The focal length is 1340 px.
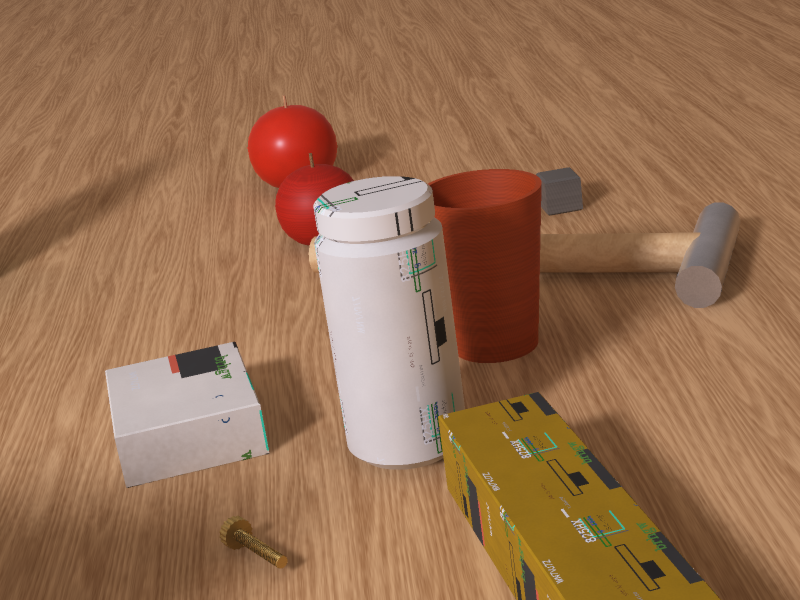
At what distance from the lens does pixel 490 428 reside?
0.595 metres

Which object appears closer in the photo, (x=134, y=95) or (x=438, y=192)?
(x=438, y=192)

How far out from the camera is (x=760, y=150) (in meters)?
1.045

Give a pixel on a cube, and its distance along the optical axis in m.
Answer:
(560, 191), 0.961 m

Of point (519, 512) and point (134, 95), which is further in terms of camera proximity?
point (134, 95)

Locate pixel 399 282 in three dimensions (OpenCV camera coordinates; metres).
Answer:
(0.000, -0.008, 0.610)

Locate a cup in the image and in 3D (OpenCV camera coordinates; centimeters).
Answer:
[492,260], at (5.0, -2.1, 72.0)

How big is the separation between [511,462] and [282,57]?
1.144m

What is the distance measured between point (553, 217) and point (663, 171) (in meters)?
0.119

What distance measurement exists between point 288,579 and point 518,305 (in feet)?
0.751

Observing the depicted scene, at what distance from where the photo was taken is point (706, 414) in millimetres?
664

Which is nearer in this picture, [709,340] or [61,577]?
[61,577]

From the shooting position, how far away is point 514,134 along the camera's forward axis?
3.869 ft

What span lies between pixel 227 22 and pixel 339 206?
4.500 feet

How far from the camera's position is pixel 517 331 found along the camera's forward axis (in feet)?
2.443

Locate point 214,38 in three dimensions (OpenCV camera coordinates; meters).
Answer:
(-0.251, -0.354, 1.814)

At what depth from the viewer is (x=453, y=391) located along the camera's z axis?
646mm

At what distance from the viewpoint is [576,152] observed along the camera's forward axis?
110.5cm

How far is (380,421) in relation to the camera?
0.637 metres
